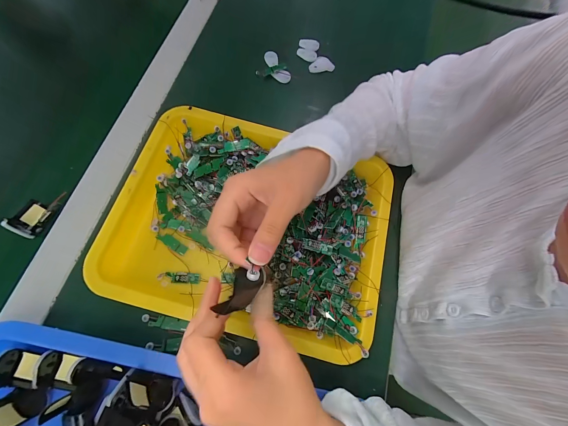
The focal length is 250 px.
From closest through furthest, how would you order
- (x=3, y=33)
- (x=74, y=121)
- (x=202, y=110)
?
(x=202, y=110), (x=3, y=33), (x=74, y=121)

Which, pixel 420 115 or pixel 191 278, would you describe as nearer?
pixel 420 115

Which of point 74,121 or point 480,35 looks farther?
point 74,121

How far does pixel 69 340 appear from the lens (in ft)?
0.79

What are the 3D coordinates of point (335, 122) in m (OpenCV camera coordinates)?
(0.050, -0.088, 0.238)

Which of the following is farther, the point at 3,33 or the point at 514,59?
the point at 3,33

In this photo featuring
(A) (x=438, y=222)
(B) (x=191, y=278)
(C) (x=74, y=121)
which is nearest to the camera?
(A) (x=438, y=222)

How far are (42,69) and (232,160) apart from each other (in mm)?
1815

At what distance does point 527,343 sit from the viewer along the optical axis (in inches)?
6.86

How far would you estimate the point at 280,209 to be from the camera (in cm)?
17.3

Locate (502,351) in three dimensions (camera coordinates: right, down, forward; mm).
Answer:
(166, 106, 186)

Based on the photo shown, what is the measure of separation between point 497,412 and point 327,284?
0.543ft

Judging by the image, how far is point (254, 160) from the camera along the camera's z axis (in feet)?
1.08

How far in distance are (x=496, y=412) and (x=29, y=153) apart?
248.5 centimetres

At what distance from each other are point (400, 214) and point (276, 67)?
0.31 meters

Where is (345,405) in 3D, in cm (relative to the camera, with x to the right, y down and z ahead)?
(5.3, 16.7, 21.3)

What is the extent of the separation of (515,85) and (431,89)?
0.07 metres

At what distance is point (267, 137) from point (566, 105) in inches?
11.02

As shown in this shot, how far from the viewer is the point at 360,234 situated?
1.014 ft

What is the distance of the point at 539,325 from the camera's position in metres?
0.17

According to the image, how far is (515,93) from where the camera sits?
0.628ft

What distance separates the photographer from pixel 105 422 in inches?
9.39

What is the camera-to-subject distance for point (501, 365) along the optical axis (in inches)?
7.48
